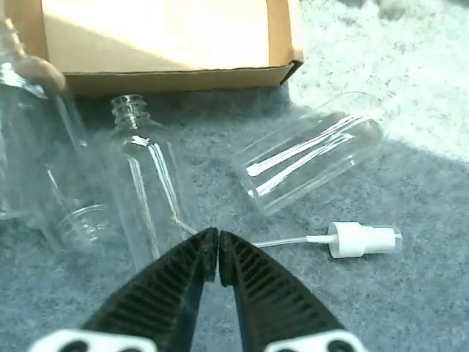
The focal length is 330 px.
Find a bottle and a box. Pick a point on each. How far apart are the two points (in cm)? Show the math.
Bottle: pixel (154, 197), depth ≈ 20.9 cm
Box: pixel (113, 47), depth ≈ 21.0 cm
Offset in the image plane ≈ 9.9 cm
Depth offset = 21.0 − 20.9 = 0.1 cm
Straight-line distance = √(offset in the image plane² + depth offset²) = √(9.9² + 0.1²) = 9.9 cm
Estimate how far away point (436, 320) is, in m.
0.23
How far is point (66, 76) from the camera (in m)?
0.17
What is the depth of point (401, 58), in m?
0.24
